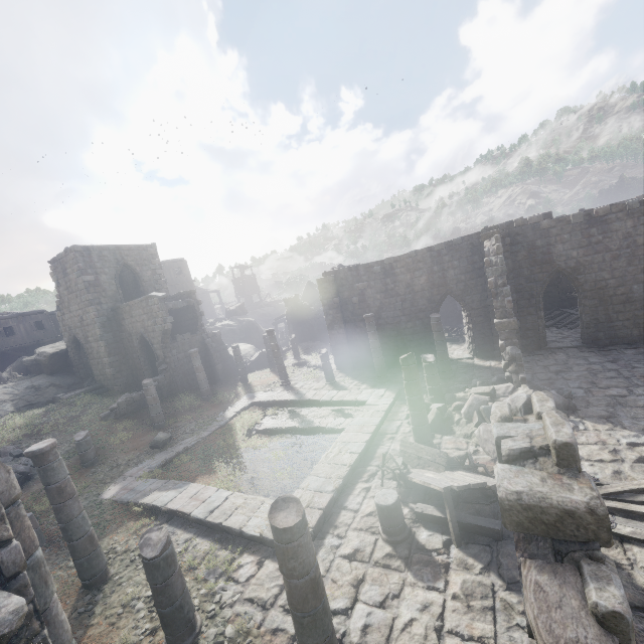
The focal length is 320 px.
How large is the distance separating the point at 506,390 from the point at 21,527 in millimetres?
13146

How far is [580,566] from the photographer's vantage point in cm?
254

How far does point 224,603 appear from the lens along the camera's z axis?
691 cm

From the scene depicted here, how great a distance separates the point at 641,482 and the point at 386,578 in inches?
242

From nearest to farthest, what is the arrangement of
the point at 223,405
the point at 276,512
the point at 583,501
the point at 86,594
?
1. the point at 583,501
2. the point at 276,512
3. the point at 86,594
4. the point at 223,405

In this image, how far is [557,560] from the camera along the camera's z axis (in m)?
2.65

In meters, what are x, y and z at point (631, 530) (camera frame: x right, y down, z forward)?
(6.03, 4.07, 6.28)

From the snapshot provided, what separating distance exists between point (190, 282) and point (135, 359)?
2020 cm

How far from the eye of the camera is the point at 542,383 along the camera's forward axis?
13.6 metres

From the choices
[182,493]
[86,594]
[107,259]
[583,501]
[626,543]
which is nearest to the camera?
[583,501]

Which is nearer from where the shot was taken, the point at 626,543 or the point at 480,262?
the point at 626,543

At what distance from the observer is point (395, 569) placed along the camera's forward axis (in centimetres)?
684

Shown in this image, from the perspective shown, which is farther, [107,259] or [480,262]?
[107,259]

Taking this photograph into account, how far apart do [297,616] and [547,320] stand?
24.1 metres

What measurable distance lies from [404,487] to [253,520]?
430 centimetres

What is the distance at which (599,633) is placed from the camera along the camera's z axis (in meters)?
2.23

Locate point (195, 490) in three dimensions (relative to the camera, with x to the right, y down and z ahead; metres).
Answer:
(-4.26, 5.68, 10.86)

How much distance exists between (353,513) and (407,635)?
323 centimetres

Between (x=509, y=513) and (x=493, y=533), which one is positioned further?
(x=493, y=533)

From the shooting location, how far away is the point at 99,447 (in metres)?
15.6

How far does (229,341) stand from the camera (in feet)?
120

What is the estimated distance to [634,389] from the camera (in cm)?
1154

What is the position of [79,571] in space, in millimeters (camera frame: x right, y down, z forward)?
(-5927, 6100, 7887)
